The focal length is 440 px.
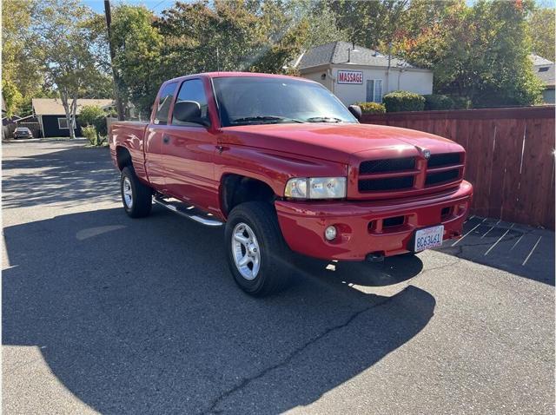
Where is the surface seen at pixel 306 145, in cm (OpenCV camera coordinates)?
(23, -50, 358)

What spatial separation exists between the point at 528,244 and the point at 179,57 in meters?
14.2

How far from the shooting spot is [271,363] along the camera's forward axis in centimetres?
310

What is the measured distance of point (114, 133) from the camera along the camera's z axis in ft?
25.1

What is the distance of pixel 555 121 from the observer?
6.16 meters

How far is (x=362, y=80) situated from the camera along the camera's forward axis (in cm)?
2462

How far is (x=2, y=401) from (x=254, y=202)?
2.33m

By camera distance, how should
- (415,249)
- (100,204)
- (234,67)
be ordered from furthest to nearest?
1. (234,67)
2. (100,204)
3. (415,249)

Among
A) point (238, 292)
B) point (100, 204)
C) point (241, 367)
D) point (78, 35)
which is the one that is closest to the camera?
point (241, 367)

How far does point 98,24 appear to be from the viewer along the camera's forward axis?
97.3 ft

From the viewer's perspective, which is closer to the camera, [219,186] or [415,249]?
[415,249]

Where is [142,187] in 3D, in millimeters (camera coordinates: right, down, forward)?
(-2133, -322, 6965)

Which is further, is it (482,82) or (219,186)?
(482,82)

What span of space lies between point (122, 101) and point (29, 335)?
19.4 metres

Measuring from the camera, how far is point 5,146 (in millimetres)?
32469

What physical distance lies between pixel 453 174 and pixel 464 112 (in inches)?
144

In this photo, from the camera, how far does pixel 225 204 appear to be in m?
4.58

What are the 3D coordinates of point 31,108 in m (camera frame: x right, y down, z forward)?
(-37.73, -15.24, 67.56)

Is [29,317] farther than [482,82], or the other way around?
[482,82]

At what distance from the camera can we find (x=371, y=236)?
3.41 meters

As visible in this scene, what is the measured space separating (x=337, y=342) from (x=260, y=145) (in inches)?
69.7

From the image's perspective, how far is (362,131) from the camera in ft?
13.5

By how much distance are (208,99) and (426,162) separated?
2369 millimetres
